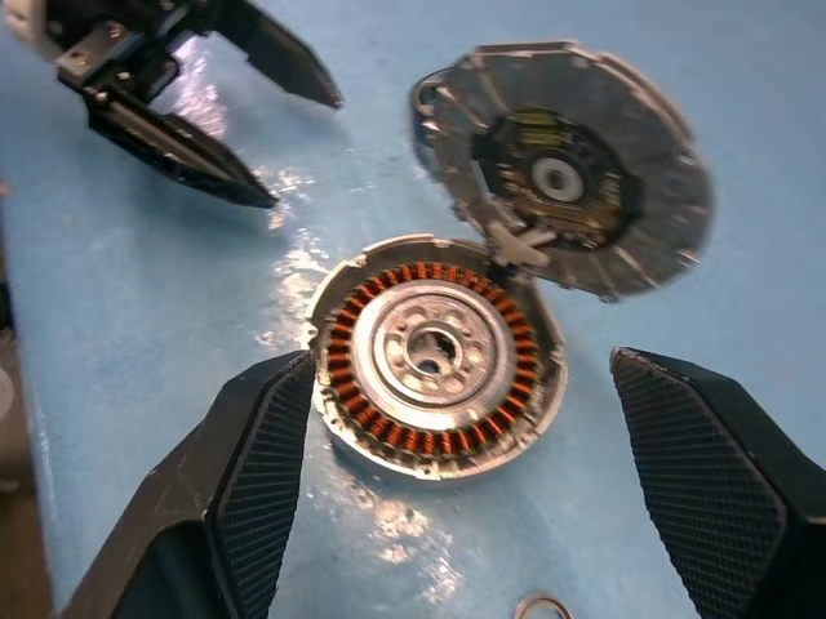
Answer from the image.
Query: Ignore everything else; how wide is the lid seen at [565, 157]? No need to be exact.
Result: 4 inches wide.
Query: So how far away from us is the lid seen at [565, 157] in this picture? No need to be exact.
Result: Looks like 6 inches.
